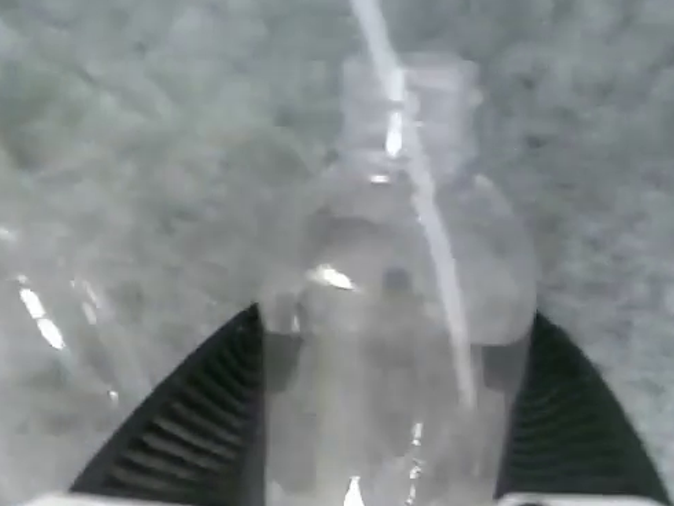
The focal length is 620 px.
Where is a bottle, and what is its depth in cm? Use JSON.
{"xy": [344, 382], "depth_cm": 12.5}
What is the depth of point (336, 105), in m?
0.108
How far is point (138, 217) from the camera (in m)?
0.114
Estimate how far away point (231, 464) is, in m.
0.086
